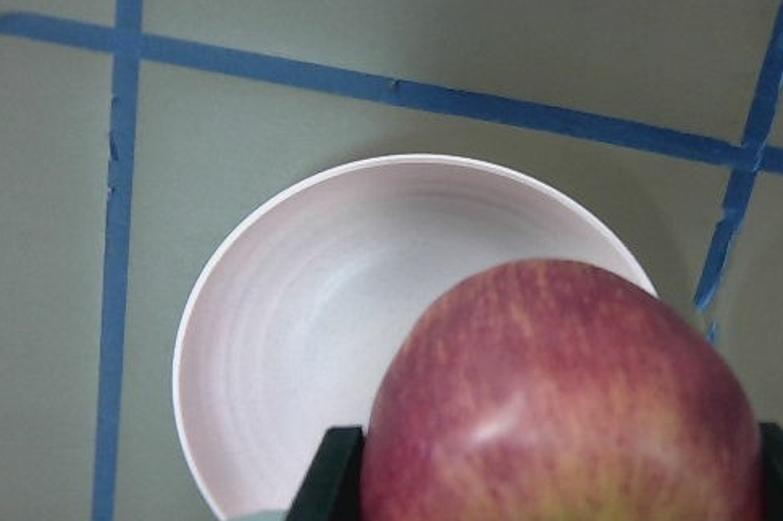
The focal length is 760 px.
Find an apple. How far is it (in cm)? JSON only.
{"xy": [564, 465], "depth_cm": 10.8}
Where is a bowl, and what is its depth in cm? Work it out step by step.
Position in the image: (305, 304)
Endpoints: (175, 413), (555, 191)
Apparent span = sqrt((555 - 175)^2 + (413 - 191)^2) = 440 px
Actual span: about 17.0 cm
Distance = focal length * actual span / apparent span = 760 * 17.0 / 440 = 29.4 cm
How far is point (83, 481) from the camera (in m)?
0.34
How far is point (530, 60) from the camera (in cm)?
28.2
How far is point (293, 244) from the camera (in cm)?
28.8
